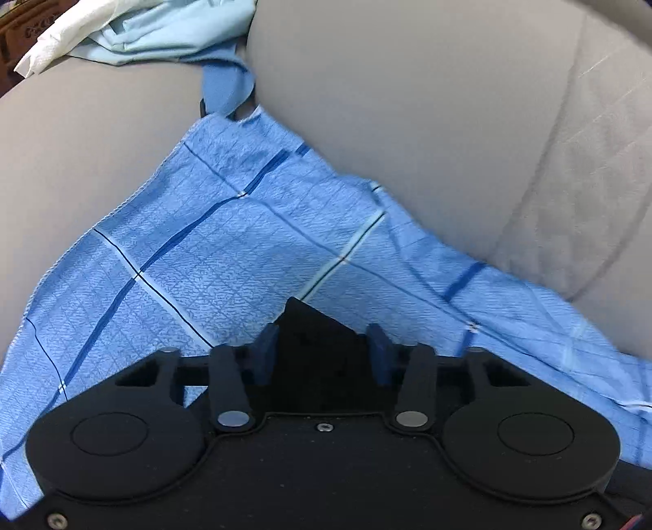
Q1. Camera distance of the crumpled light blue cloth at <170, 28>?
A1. Close to 21.9 centimetres.

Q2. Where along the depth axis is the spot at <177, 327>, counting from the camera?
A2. It's roughly 16.0 centimetres from the lens.

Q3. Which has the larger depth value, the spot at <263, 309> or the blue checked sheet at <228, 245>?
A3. Looks like the blue checked sheet at <228, 245>.

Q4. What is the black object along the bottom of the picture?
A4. The gripper

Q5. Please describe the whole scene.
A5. A blue cloth with dark and pale crossing stripes is spread over a beige sofa-like seat. More fabric, in white and pale blue, is bunched up at the upper left. A black gripper reaches in from the bottom edge.

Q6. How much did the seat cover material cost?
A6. I can't tell its price from the photo.

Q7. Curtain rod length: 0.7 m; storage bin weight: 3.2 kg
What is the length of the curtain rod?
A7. 0.7 m

